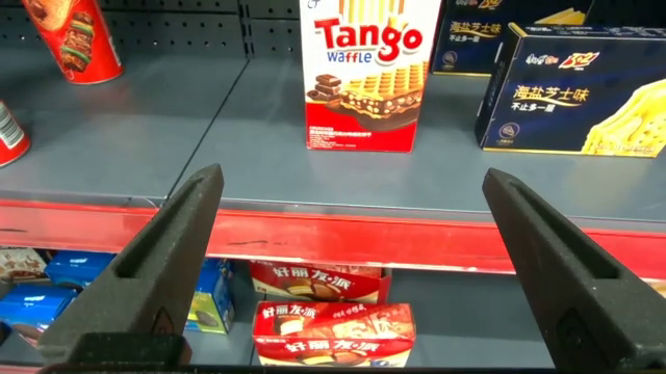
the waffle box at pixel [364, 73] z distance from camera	27.3 centimetres.
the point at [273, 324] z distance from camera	51.7 centimetres.
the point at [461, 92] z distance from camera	42.1 centimetres.
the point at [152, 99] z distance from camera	39.5 centimetres.
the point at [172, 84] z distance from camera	42.2 centimetres.
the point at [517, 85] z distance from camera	29.0 centimetres.
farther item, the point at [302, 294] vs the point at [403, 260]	The point at [302, 294].
